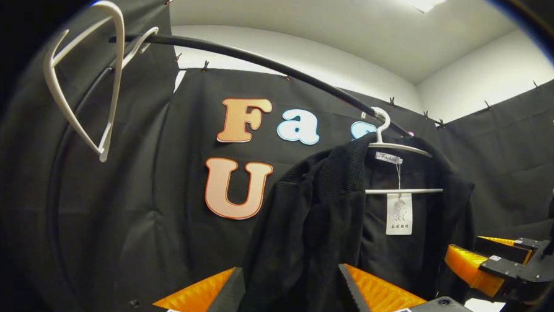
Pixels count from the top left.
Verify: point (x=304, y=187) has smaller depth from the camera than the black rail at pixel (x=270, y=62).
Nope
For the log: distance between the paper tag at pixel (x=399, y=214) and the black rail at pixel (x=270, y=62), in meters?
Somewhere around 0.357 meters.
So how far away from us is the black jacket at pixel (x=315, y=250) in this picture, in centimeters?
Depth: 28.4 centimeters.
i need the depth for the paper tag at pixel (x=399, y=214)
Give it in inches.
11.2 inches.
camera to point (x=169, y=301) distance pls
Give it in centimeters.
Its depth is about 7.1 centimeters.
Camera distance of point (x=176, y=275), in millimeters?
It's roughly 757 millimeters from the lens.
